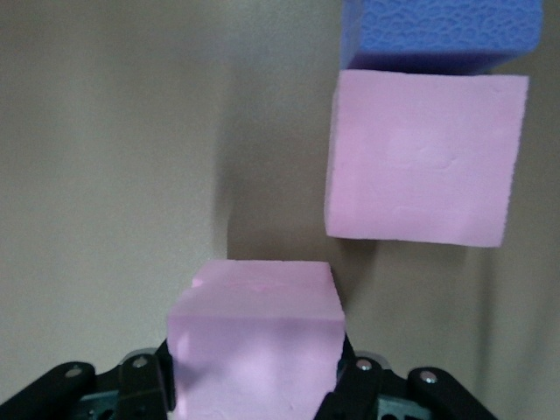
Q: Estimate depth: point (374, 61). Answer in a sentence.
A: The camera sees point (374, 61) at a depth of 12.3 cm.
Q: Estimate how far from the lens the pink row block near (420, 157) is. Answer in a sentence.
A: Measured from the camera, the pink row block near (420, 157) is 11.8 cm away.
Q: Tell me which of point (388, 305) and point (431, 236) is more distant from the lens. Answer in a sentence.
A: Of point (388, 305) and point (431, 236), the more distant from the viewpoint is point (388, 305).
Q: Quick one: depth of point (99, 298)? Answer in a sentence.
A: The depth of point (99, 298) is 20.3 cm.
Q: Given 5 cm, is point (458, 403) nearer the camera than that?
A: no
